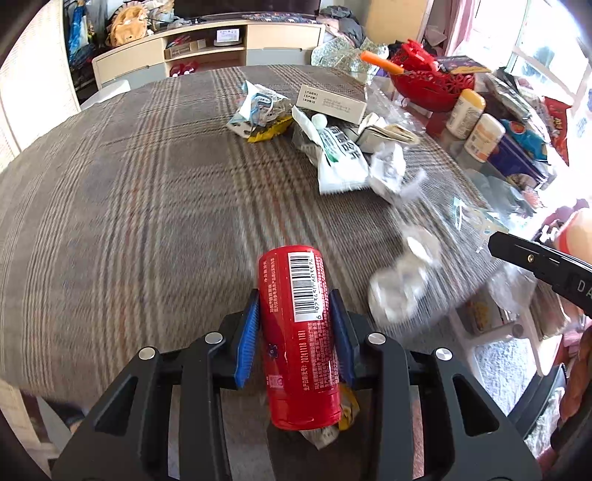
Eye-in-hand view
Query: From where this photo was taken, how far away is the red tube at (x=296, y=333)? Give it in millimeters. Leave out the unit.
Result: 94
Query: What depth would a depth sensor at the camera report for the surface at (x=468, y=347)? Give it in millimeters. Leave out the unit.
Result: 123
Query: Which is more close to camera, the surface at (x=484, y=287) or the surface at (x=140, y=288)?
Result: surface at (x=140, y=288)
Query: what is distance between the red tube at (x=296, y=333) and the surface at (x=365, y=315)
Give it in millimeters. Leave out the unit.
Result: 58
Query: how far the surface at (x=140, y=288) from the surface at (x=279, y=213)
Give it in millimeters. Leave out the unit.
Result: 113
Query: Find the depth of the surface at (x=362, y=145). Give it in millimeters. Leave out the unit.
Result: 213
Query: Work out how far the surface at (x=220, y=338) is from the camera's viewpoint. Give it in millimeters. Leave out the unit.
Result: 76
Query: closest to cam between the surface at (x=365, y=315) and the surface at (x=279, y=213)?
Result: surface at (x=365, y=315)
